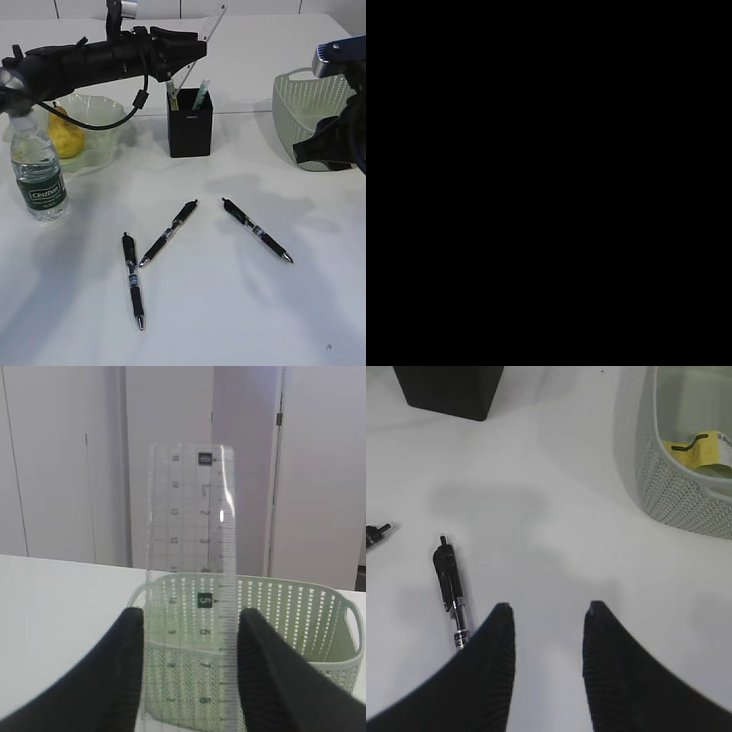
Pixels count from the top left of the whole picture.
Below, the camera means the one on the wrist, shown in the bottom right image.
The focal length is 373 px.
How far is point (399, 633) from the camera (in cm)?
26.5
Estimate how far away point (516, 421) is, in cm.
34.4
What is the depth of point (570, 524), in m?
0.305
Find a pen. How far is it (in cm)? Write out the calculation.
Location: (449, 583)
Endpoints: (441, 594), (462, 589)
Size in the image = sqrt((462 - 441)**2 + (594 - 589)**2) = 22 px
Physical size ~ 1.5 cm
Depth = focal length * physical size / size in the image = 373 * 1.5 / 22 = 25.4 cm
